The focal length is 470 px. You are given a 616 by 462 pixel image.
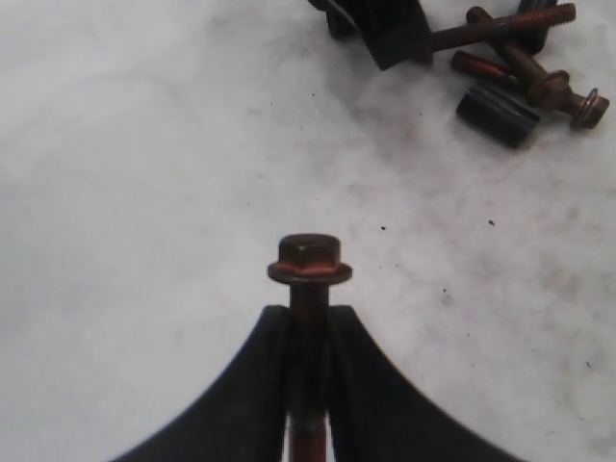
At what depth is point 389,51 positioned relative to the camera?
18.0 cm

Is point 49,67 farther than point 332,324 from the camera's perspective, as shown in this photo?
Yes

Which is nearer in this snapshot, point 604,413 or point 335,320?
point 335,320

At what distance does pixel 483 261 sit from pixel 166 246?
144 millimetres

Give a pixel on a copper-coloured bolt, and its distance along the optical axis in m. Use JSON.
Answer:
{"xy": [308, 263], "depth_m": 0.110}

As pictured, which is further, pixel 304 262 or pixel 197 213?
pixel 197 213

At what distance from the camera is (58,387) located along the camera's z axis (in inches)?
7.99

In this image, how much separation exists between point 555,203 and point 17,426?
0.831 feet

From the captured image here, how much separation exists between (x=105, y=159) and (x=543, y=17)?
220 millimetres

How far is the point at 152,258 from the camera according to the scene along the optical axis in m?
0.219

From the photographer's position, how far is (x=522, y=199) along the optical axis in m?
0.218

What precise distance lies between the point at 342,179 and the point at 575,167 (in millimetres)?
108

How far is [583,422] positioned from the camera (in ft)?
0.611

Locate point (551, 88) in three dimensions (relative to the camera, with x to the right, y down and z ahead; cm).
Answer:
(10.6, -5.3, 20.7)

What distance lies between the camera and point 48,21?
0.886 feet

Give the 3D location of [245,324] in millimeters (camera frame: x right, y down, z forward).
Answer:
(-27, 50, 207)

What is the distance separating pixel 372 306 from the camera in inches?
8.11

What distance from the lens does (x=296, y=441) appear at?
11.7cm
